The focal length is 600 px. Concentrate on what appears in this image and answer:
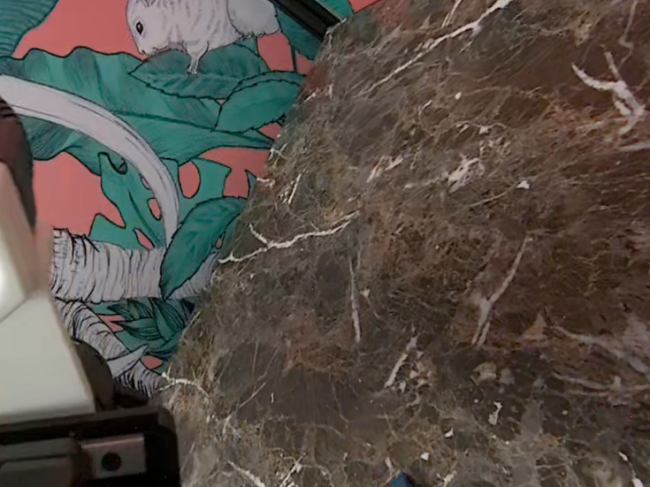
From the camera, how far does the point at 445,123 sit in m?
0.528

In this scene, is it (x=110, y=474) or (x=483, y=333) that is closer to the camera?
(x=110, y=474)

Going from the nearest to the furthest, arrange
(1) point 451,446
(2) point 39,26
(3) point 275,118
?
1. (1) point 451,446
2. (2) point 39,26
3. (3) point 275,118

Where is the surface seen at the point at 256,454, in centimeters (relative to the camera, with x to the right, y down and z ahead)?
(-6.3, 17.2, 51.1)

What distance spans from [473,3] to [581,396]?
0.380m

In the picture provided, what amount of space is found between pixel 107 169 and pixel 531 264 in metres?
0.570

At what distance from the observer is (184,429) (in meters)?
0.641

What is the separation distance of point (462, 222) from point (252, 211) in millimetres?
382

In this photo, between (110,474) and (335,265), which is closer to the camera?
(110,474)

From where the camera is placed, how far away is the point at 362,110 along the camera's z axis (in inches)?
26.00

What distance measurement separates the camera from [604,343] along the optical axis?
328 mm

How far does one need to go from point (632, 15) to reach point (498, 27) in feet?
0.411

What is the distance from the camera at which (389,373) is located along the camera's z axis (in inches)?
17.05

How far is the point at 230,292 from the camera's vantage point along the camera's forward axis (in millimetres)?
716

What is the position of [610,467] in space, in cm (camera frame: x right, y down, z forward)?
(12.2, 9.4, 29.7)

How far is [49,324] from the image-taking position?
147 millimetres

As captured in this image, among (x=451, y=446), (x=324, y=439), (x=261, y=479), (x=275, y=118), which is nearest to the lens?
(x=451, y=446)

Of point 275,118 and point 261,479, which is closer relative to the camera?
point 261,479

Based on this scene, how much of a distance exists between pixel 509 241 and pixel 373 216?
158 millimetres

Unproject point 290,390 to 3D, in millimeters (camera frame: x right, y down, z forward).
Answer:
(-35, 120, 516)

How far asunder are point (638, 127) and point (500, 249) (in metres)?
0.096

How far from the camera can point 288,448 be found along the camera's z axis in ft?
1.579

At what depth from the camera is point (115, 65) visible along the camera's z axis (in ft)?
2.506
